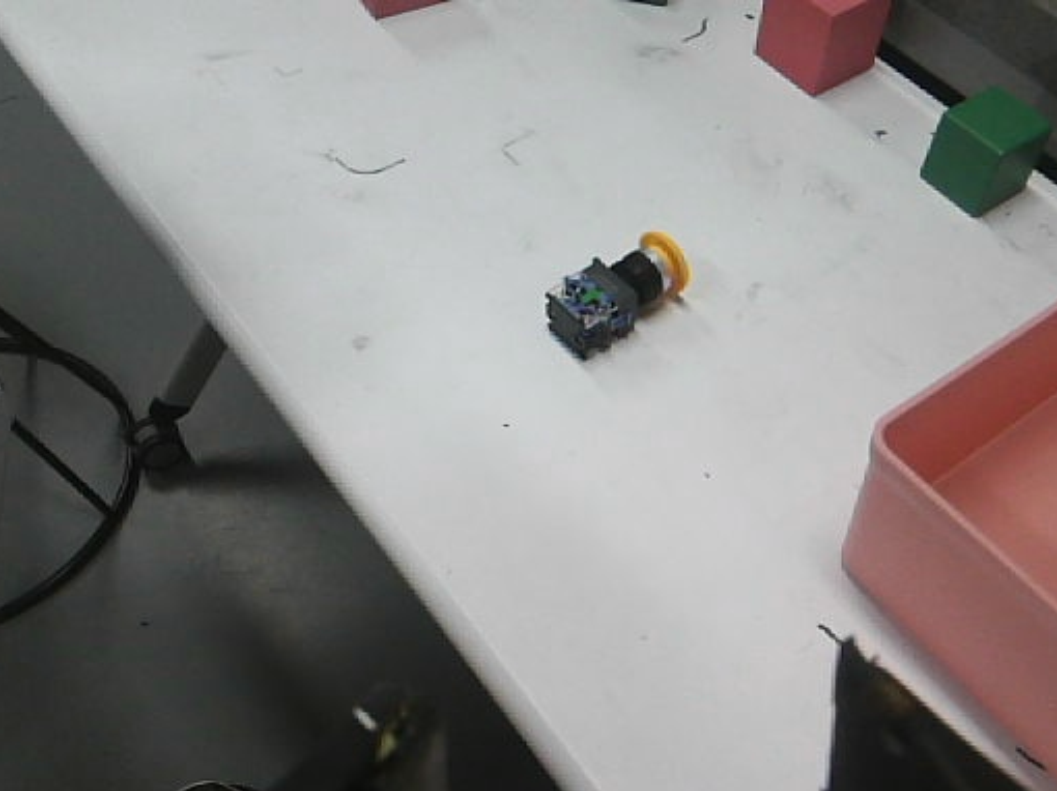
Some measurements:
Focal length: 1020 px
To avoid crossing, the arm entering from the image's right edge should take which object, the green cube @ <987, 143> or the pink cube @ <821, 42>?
the green cube
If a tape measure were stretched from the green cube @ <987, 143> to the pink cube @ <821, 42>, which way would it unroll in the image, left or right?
left
